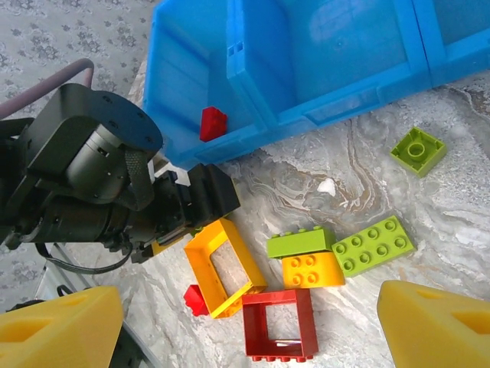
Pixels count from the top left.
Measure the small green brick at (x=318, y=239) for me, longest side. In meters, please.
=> It comes to about 0.068 meters.
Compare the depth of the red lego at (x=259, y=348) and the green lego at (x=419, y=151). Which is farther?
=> Probably the red lego.
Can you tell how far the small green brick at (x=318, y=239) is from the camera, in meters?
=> It's 0.280 meters away.
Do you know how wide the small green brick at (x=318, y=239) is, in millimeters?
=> roughly 22 millimeters
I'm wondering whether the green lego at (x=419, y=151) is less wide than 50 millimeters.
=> Yes.
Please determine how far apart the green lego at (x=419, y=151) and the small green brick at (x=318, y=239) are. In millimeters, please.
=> My estimate is 119 millimeters.
